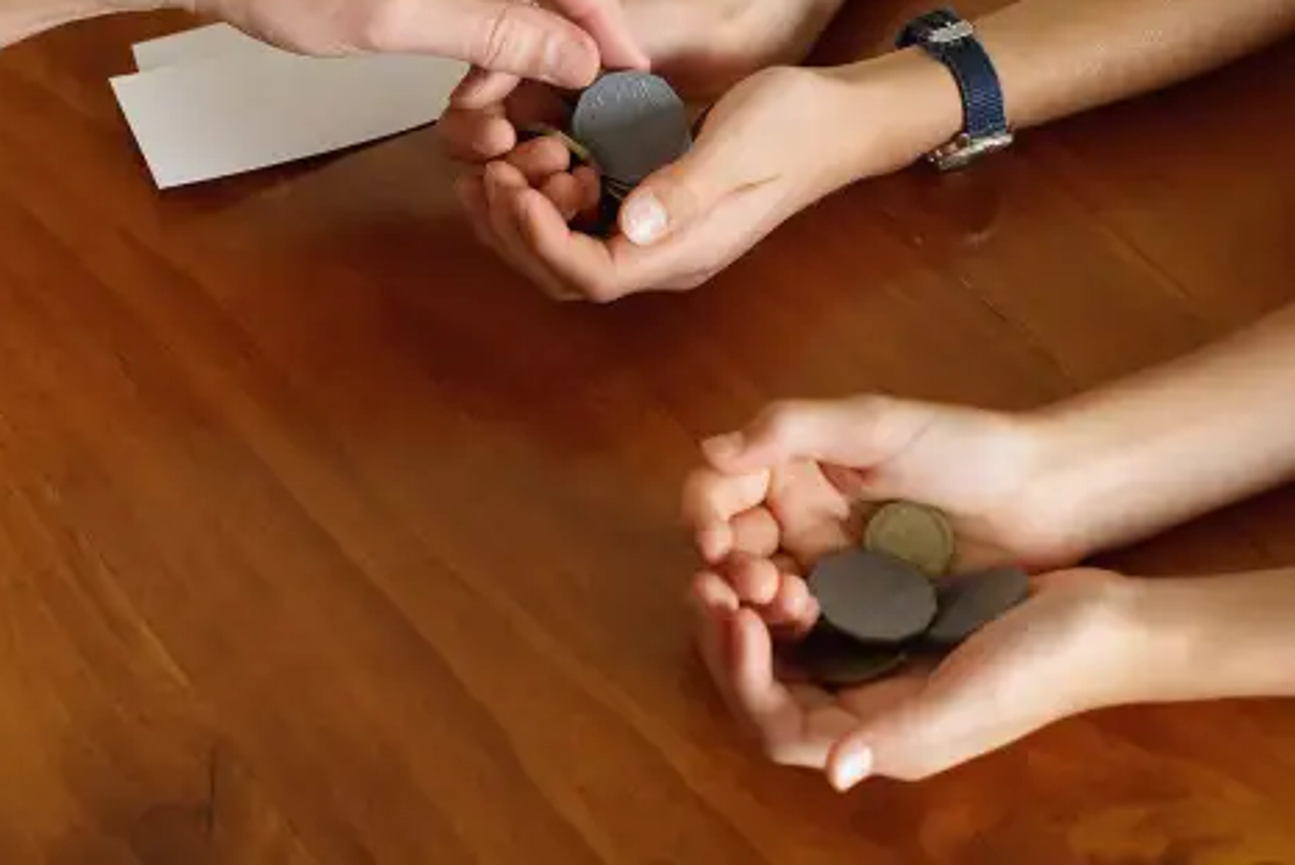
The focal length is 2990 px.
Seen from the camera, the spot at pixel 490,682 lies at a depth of seventy-one centimetres.
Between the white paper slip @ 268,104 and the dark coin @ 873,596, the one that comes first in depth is the dark coin.
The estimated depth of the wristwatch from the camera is eighty-one centimetres.
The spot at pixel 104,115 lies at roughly eighty-four centimetres from the camera.
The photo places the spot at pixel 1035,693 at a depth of sixty-eight centimetres.
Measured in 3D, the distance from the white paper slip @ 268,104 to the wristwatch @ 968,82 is nineteen centimetres.
